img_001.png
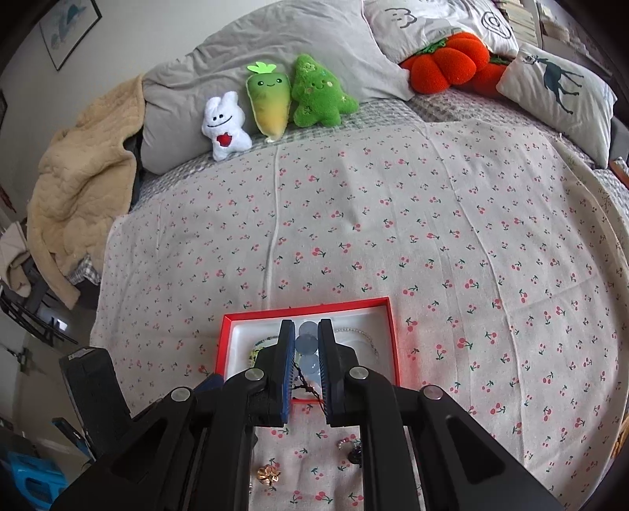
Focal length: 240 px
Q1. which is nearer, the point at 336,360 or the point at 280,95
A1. The point at 336,360 is closest.

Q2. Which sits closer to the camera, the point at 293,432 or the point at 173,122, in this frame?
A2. The point at 293,432 is closest.

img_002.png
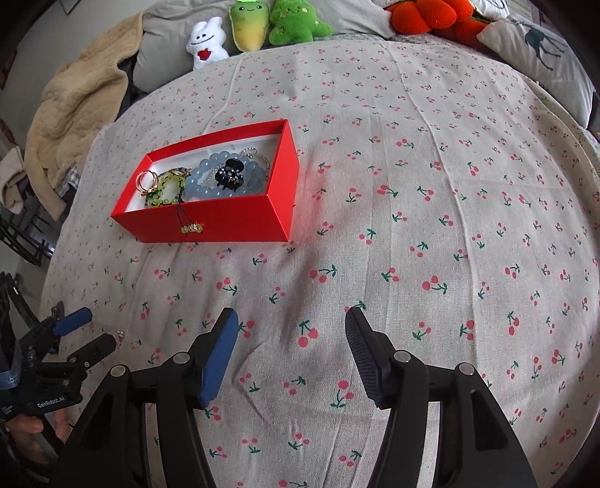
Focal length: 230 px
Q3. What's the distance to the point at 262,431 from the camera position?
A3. 4.3 inches from the camera.

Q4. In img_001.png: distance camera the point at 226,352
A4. 9.5 inches, roughly.

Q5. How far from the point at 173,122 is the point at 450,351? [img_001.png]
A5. It's about 34.2 inches.

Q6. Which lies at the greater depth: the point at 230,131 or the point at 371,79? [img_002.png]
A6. I'd go with the point at 371,79.

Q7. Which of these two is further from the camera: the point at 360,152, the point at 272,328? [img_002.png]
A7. The point at 360,152, I'd say.

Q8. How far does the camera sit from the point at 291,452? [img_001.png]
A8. Depth: 7.9 inches.

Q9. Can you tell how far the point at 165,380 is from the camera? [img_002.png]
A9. It's about 2.4 inches away.

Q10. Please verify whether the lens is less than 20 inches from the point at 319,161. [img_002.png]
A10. Yep.

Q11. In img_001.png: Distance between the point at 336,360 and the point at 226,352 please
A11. Estimated: 7.7 inches.

